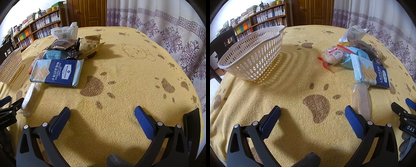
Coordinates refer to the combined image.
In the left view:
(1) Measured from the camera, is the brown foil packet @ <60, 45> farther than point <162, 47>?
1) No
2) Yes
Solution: 1
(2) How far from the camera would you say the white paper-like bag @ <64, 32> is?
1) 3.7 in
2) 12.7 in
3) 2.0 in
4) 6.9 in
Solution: 4
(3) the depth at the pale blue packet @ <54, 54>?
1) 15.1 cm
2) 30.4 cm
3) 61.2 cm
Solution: 1
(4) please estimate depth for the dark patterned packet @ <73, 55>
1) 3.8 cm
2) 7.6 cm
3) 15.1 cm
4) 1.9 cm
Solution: 3
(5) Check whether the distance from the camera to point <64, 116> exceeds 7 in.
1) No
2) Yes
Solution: 1
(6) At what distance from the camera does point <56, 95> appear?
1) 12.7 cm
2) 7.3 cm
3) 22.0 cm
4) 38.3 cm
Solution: 1
